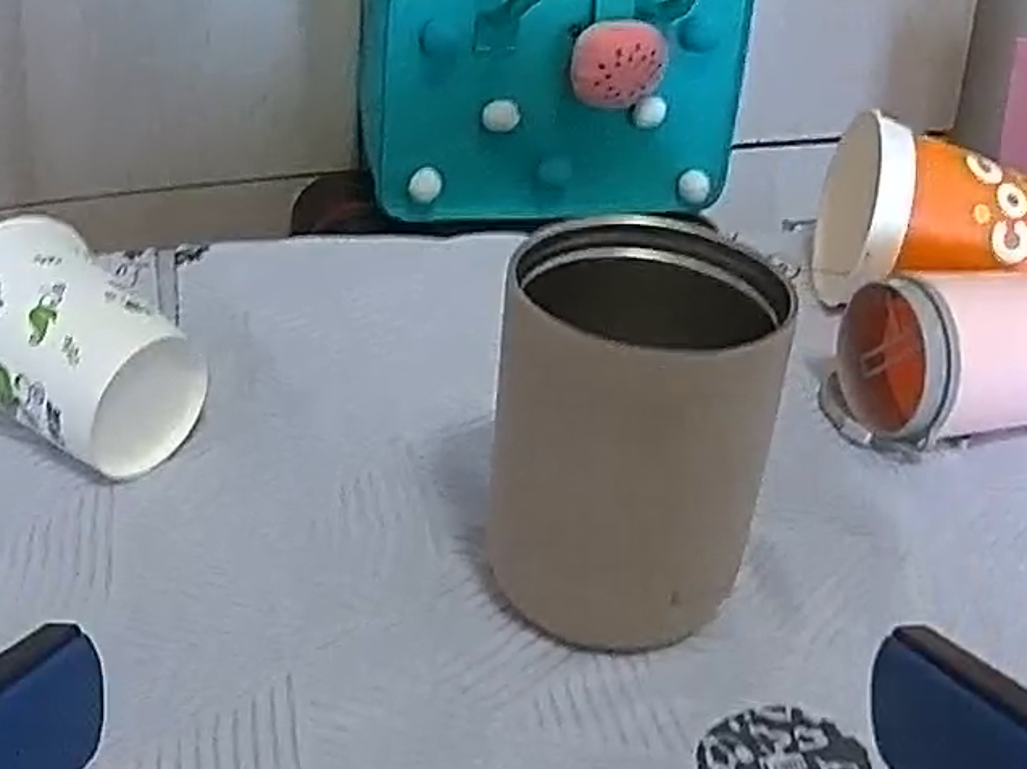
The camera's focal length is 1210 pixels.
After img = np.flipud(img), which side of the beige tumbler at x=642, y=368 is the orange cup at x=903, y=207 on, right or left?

right

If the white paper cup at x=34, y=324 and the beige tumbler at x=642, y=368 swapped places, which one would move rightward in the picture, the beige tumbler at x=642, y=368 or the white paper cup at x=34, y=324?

the white paper cup

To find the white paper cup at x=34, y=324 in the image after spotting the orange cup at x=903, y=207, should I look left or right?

left

